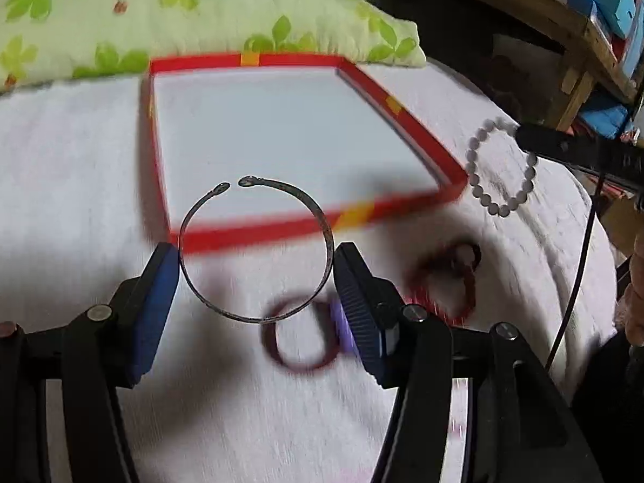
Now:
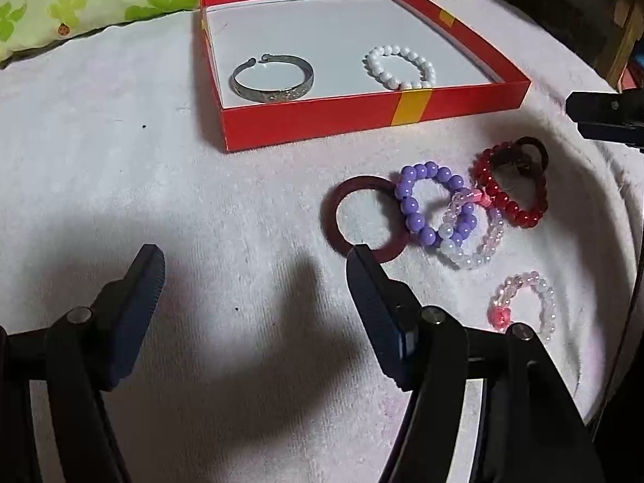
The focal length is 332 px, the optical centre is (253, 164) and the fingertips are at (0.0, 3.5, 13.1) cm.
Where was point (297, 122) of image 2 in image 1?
[241, 228]
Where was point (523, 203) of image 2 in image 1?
[452, 305]
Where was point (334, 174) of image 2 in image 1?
[273, 285]
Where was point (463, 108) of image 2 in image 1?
[402, 210]
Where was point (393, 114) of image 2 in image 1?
[336, 220]
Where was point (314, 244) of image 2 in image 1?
[255, 359]
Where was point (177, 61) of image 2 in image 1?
[122, 139]
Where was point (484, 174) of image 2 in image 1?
[417, 278]
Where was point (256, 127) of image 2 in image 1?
[199, 230]
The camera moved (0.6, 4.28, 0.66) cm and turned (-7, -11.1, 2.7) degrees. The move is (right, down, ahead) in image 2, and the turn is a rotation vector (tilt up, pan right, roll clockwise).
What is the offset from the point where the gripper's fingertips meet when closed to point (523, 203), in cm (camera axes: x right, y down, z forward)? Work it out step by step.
Same point in image 1: (452, 305)
Lens distortion: too large to triangulate
Depth by eye: about 16.0 cm
Right of the camera: about 17.4 cm
Down from the camera: about 2.6 cm
From the fingertips = (right, down, depth) - fingertips = (17.4, 2.6, 16.0) - (0.0, 3.5, 13.1) = (17.4, -0.9, 2.9) cm
If I closed now, would that point be between the fingertips? no
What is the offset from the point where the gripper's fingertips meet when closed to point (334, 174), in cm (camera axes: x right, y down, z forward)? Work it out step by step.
Same point in image 1: (273, 285)
Lens distortion: too large to triangulate
Depth by eye: about 19.0 cm
Right of the camera: about 4.8 cm
Down from the camera: about 0.6 cm
From the fingertips = (right, down, depth) - fingertips = (4.8, 0.6, 19.0) - (0.0, 3.5, 13.1) = (4.8, -2.9, 5.9) cm
If I closed now, would that point be between the fingertips? no
